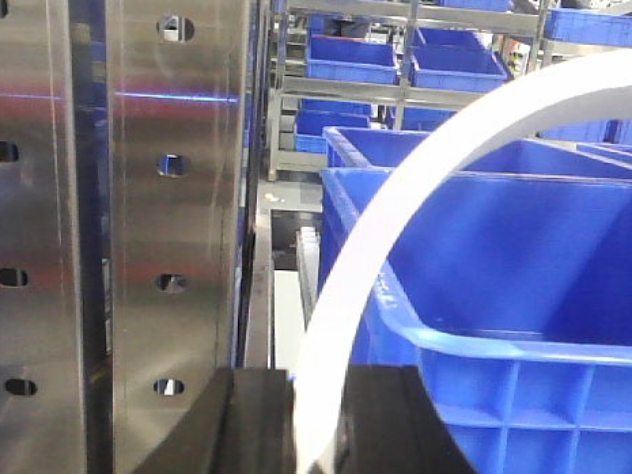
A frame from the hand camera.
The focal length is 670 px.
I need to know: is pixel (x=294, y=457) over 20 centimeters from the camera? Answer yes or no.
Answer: no
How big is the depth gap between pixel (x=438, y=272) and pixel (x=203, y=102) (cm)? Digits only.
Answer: 40.4
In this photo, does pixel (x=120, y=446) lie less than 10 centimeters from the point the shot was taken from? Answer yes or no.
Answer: no
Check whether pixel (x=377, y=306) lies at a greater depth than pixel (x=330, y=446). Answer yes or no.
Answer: yes
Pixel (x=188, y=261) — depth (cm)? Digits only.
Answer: 26.5
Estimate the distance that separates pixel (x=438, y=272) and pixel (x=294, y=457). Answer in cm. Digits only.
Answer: 56.8
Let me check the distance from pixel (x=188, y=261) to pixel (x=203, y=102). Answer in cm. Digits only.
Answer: 6.3
